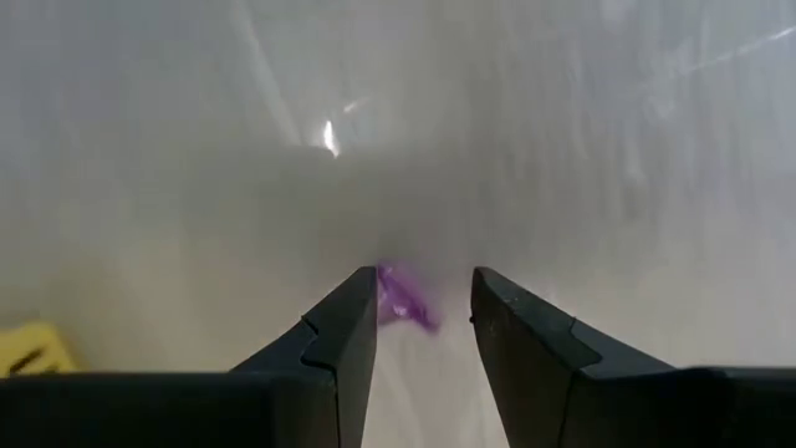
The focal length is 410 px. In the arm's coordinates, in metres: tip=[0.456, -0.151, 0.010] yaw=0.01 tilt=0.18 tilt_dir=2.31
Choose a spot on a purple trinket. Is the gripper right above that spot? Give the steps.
Purple trinket: at (404, 299)
Spot straight below the gripper: (435, 281)
Offset right in the image ≈ -0.009 m
Offset up in the image ≈ -0.006 m
Image right, in the arm's axes = (cos(yaw), sin(yaw)) = (cos(0.01), sin(0.01)) = (1.000, 0.010)
Image up, in the arm's axes = (-sin(yaw), cos(yaw)) = (-0.010, 1.000)
Move = offset right × image right + offset up × image up = -0.009 × (1.000, 0.010) + (-0.006) × (-0.010, 1.000) = (-0.009, -0.006) m
New position = tip + move = (0.456, -0.151) + (-0.009, -0.006) = (0.447, -0.157) m
Length of the move = √((-0.009)² + (-0.006)²) = 0.011 m
Lined up (within 0.02 m)? 0.011 < 0.02, so yes
